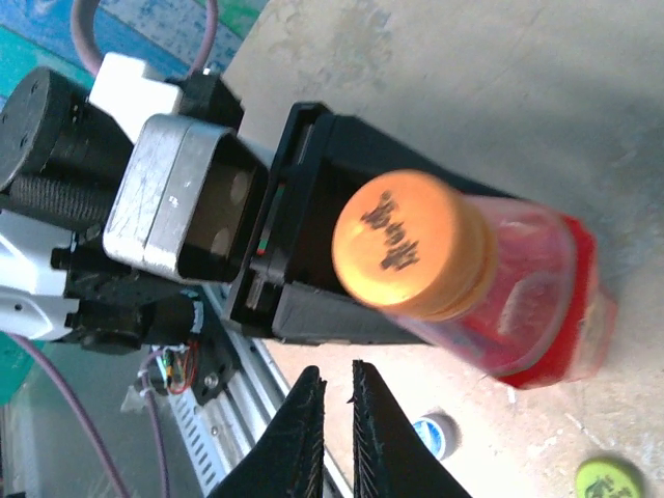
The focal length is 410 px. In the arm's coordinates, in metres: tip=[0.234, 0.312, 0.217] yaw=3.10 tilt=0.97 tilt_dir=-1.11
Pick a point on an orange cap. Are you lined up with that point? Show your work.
Orange cap: pixel (410, 241)
Where the gripper would land, going straight down: (532, 384)
Gap right in the picture ≈ 0.027 m (measured in the arm's xy plane; from this camera angle, the point appears left of the landing spot)
Gap up in the picture ≈ 0.026 m
Picture right, in the arm's axes = (cos(yaw), sin(yaw)) = (cos(3.10), sin(3.10)) = (-0.999, 0.042)
Picture up, in the arm's axes = (-sin(yaw), cos(yaw)) = (-0.042, -0.999)
Move = gap right × picture right + gap up × picture up = 0.027 × (-0.999, 0.042) + 0.026 × (-0.042, -0.999) = (-0.028, -0.025) m
Target = tip + move = (0.234, 0.312) + (-0.028, -0.025) = (0.206, 0.287) m
Length of the move = √((-0.028)² + (-0.025)²) = 0.038 m
Lined up (within 0.02 m)? 0.038 ≥ 0.02, so no
